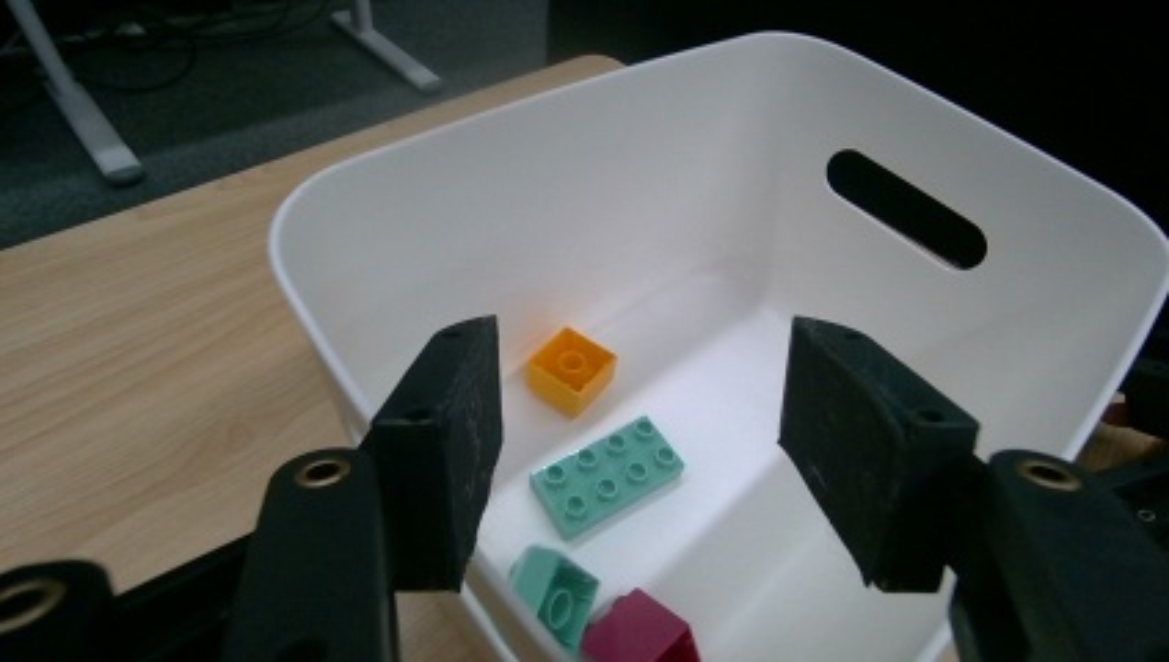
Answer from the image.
Any idea how wide the teal brick at 610,475 is in centimetres?

3.1

Estimate the actual length of the teal brick at 610,475. Report lengths in centimetres.

6.1

